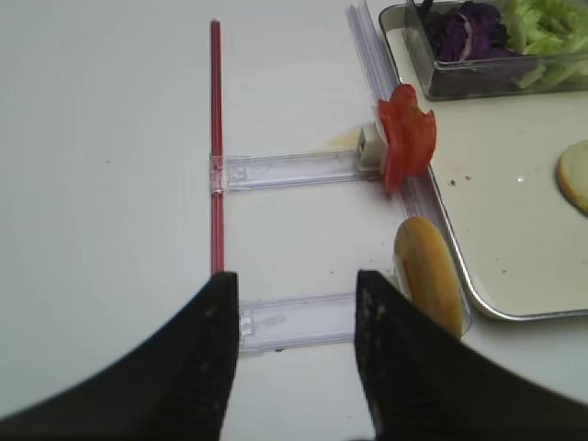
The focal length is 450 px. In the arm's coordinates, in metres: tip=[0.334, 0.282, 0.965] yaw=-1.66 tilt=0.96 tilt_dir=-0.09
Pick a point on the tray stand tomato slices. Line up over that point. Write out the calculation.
Tray stand tomato slices: at (406, 138)
Going straight down, the gripper lands at: (293, 419)
Error right in the image ~ 0.093 m
Error up in the image ~ 0.200 m
Image right, in the arm's axes = (cos(yaw), sin(yaw)) = (cos(-1.66), sin(-1.66)) = (-0.089, -0.996)
Image up, in the arm's axes = (-sin(yaw), cos(yaw)) = (0.996, -0.089)
Move = error right * image right + error up * image up = 0.093 * (-0.089, -0.996) + 0.200 * (0.996, -0.089) = (0.191, -0.110) m
Target = tip + move = (0.334, 0.282) + (0.191, -0.110) = (0.525, 0.172) m
Length of the move = sqrt(0.191**2 + (-0.110)**2) = 0.220 m
Lined up already (within 0.02 m)? 0.220 >= 0.02, so no
